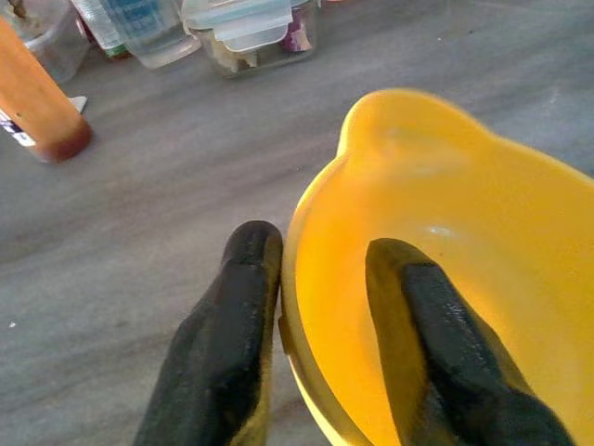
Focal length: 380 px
camera depth of the spot at (14,311) - 22 centimetres
camera depth of the spot at (565,177) - 12 centimetres
camera depth of the spot at (461,231) - 15 centimetres
camera depth of the spot at (127,163) - 29 centimetres
camera depth of the spot at (554,111) - 22 centimetres
camera depth of the spot at (44,322) - 21 centimetres
depth of the spot at (170,228) - 24 centimetres
